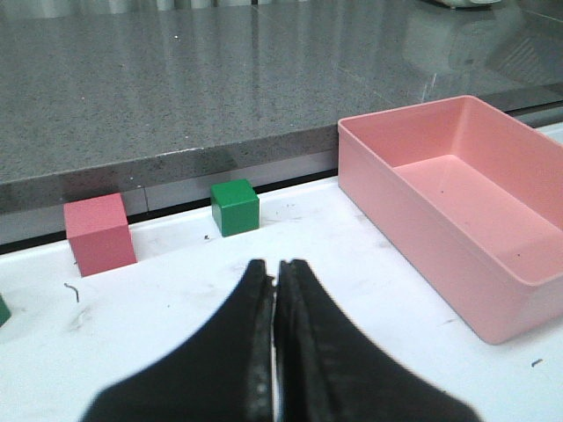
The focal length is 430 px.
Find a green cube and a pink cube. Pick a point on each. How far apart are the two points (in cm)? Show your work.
Green cube: at (235, 202), depth ≈ 51.0 cm
Pink cube: at (98, 235), depth ≈ 44.9 cm
Gap across the image ≈ 13.8 cm
Depth gap = 51.0 - 44.9 = 6.1 cm
Total distance = sqrt(gap across the image^2 + depth gap^2) = sqrt(13.8^2 + 6.1^2) = 15.1 cm
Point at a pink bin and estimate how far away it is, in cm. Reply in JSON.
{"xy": [458, 182], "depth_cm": 64.4}
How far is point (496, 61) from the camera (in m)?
0.815
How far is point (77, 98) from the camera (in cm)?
61.1
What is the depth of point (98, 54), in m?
0.749
